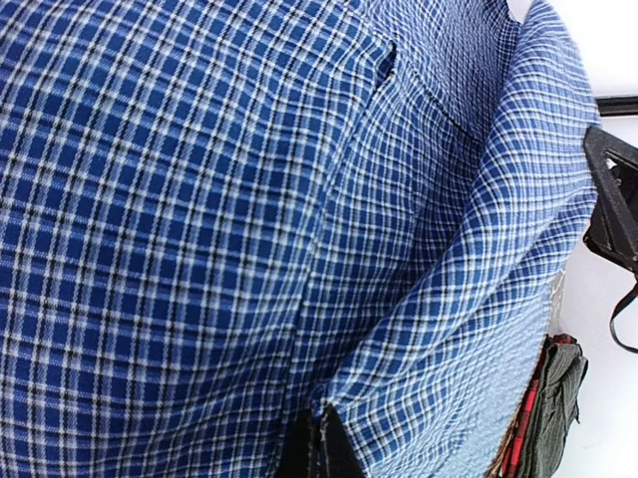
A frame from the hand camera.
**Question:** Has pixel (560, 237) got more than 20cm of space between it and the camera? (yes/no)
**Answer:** no

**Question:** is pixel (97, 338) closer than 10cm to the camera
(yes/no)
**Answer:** yes

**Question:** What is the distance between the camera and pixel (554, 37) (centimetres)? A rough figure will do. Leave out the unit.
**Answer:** 14

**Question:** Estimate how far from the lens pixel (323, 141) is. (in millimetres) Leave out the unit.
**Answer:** 91

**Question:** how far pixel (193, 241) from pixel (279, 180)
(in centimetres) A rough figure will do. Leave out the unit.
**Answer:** 3

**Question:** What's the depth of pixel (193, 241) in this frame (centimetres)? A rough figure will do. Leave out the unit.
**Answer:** 8

